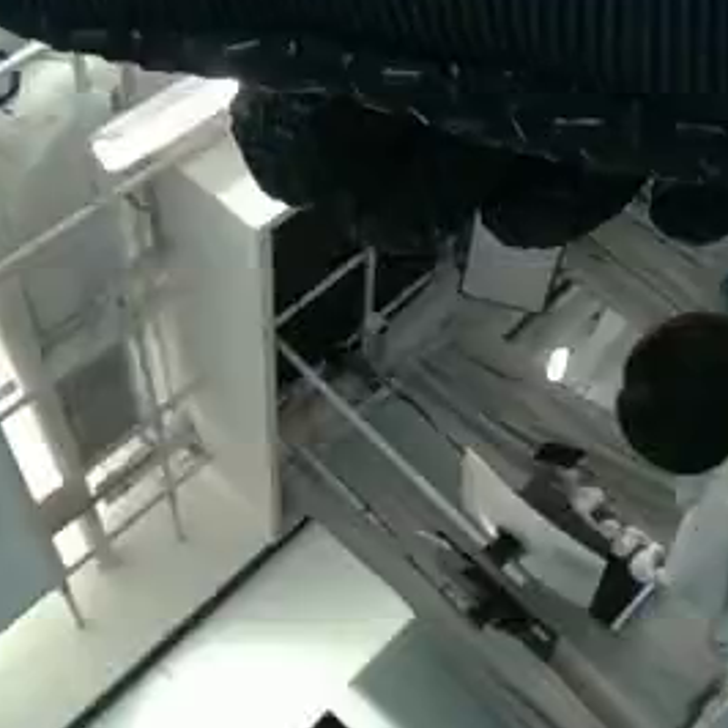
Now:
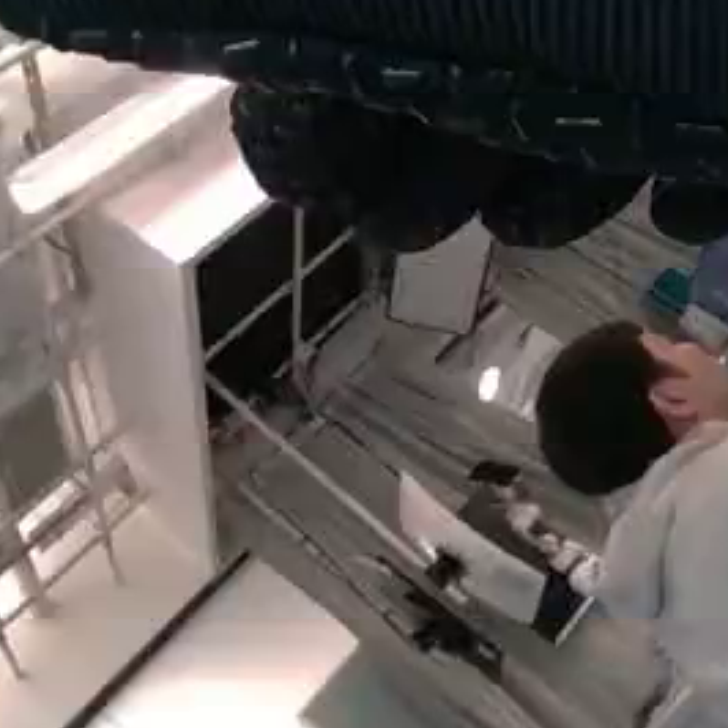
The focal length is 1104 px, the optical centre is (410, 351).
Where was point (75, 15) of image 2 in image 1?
on the gripper
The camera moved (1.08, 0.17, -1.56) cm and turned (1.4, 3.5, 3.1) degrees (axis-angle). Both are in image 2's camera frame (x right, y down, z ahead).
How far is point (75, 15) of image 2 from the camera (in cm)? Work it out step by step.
Match in image 1: it moves with the camera, so can't triangulate
Estimated depth ~ 8.2 cm
